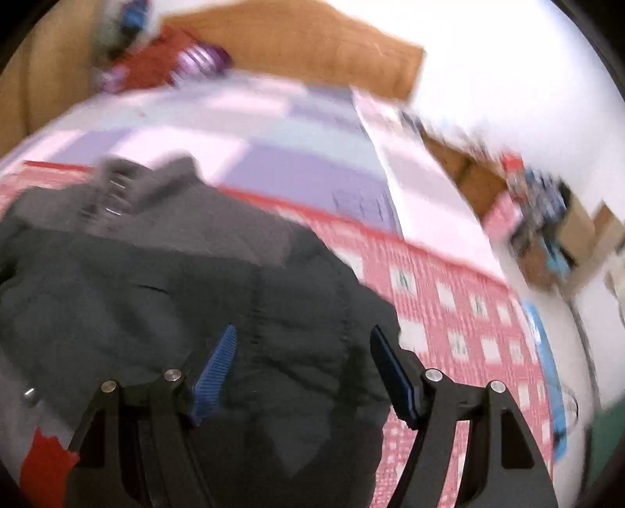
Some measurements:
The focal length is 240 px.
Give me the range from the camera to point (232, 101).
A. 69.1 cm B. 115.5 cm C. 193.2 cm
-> A
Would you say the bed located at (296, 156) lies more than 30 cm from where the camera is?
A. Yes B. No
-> A
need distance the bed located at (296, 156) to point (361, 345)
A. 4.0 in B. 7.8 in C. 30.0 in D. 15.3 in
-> D
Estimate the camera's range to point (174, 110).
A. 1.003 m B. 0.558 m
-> B
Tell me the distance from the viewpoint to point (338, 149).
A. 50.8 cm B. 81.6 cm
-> A
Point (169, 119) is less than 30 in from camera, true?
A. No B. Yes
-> B
